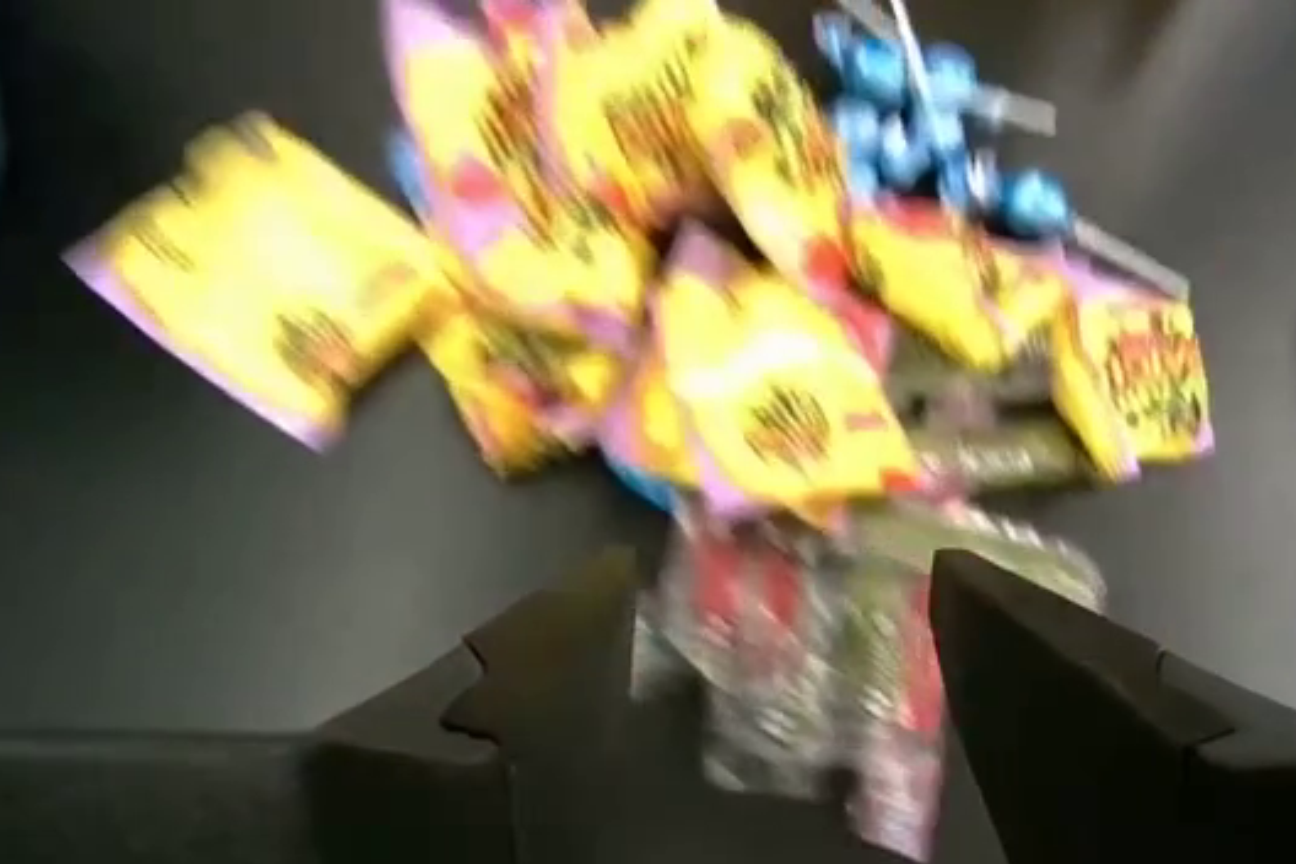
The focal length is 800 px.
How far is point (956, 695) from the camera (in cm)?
9.7
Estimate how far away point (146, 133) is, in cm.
24.8
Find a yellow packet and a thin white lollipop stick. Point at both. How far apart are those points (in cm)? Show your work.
Yellow packet: pixel (1122, 342), depth: about 25.5 cm
Thin white lollipop stick: pixel (1088, 234), depth: about 30.6 cm
Offset in the image plane: about 5.0 cm
Depth offset = 30.6 - 25.5 = 5.1 cm
Total distance = sqrt(offset in the image plane^2 + depth offset^2) = sqrt(5.0^2 + 5.1^2) = 7.1 cm
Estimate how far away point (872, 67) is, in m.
0.29
